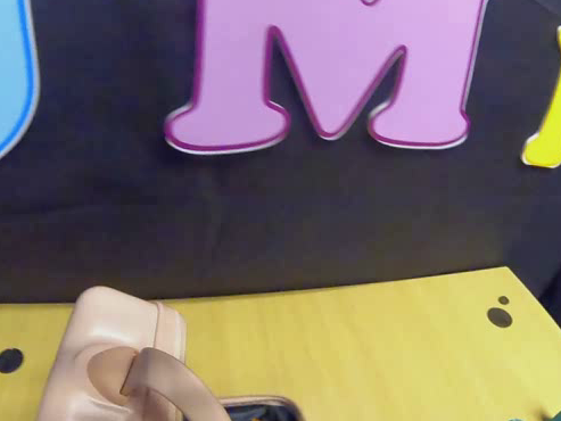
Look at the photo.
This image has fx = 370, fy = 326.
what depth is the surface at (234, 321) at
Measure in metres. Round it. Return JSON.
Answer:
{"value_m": 0.51}
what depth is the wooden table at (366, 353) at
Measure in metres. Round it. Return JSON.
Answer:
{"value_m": 0.48}
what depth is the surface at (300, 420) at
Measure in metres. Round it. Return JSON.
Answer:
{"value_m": 0.30}
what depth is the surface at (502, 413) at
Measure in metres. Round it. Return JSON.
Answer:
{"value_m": 0.38}
